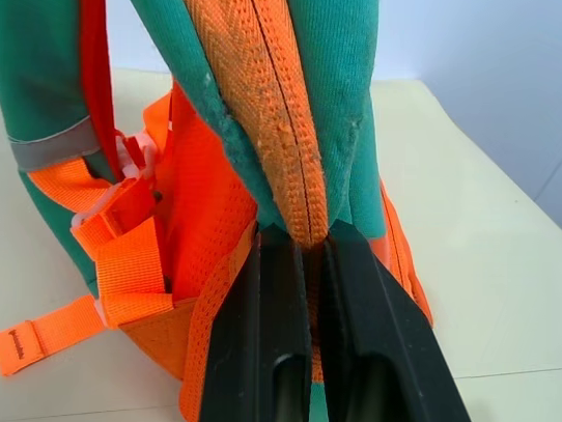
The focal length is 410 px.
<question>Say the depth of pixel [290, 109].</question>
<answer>Roughly 7.2 centimeters.</answer>
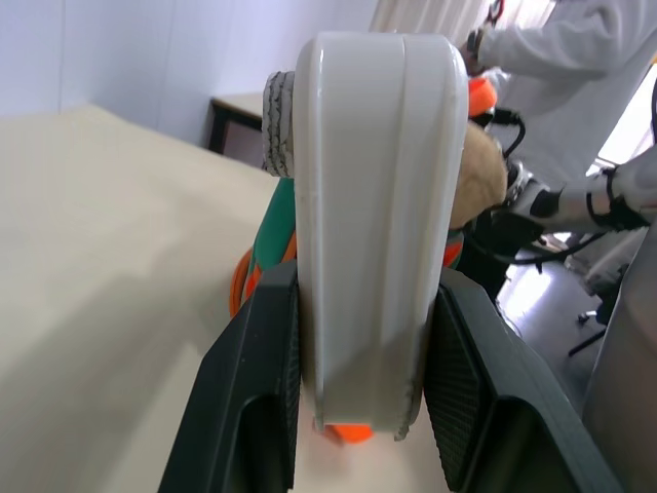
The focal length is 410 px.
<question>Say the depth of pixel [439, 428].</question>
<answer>Roughly 7.2 centimeters.</answer>
